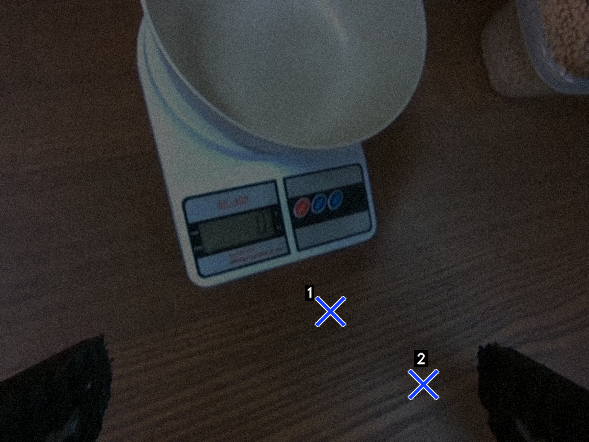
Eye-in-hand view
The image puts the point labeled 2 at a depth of 0.339 m.
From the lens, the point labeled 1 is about 0.315 m away.
